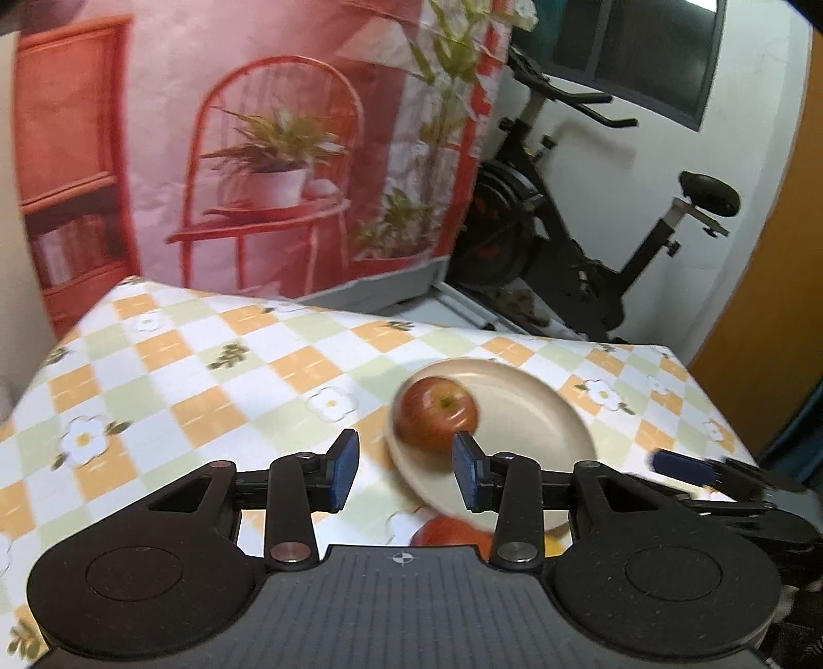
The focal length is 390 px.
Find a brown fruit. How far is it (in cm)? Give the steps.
Location: (435, 407)
Endpoints: (399, 401), (476, 427)
Size in pixels = sqrt((476 - 399)^2 + (427 - 401)^2) = 81 px
Actual size: about 6.4 cm
Depth = focal length * actual size / size in pixels = 390 * 6.4 / 81 = 30.8 cm
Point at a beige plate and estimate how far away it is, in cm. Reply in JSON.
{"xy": [524, 417], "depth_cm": 37.0}
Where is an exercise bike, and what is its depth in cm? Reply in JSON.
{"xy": [498, 247], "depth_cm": 132.3}
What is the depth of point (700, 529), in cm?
5.3
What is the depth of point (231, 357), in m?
0.366
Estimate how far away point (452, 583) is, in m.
0.053
